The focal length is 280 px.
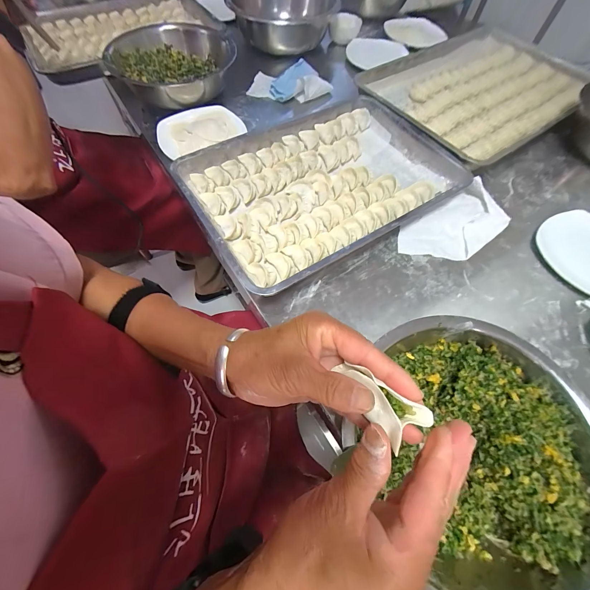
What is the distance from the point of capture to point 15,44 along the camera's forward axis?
33.2cm

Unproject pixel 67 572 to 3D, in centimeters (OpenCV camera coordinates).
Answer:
(-12.0, 14.7, 14.9)

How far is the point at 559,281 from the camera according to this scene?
19.51 inches

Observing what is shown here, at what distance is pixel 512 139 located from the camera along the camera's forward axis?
2.114 ft

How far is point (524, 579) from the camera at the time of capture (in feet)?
0.906

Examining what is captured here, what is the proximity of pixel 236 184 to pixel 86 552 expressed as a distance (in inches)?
21.60

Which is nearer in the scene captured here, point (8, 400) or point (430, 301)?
point (8, 400)

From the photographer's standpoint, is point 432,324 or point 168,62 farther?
point 168,62

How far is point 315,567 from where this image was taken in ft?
0.491

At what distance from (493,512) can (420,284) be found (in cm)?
31.3

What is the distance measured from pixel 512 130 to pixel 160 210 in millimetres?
852

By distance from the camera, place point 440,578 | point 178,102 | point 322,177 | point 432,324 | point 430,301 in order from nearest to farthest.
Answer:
point 440,578
point 432,324
point 430,301
point 322,177
point 178,102

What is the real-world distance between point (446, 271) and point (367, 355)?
14.86 inches

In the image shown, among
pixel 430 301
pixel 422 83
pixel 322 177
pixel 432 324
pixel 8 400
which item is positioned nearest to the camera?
pixel 8 400

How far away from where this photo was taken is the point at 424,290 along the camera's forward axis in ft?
1.579

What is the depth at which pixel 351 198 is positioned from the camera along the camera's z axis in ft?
1.820

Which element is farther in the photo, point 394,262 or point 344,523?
point 394,262

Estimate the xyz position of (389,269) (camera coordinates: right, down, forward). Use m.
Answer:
(0.168, -0.045, 0.500)

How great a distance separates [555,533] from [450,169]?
0.586 metres

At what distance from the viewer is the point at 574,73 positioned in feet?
2.586

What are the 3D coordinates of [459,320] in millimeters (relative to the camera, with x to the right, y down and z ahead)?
(210, 33, 360)

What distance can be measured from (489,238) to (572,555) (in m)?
0.454

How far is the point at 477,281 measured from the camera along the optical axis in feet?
1.596
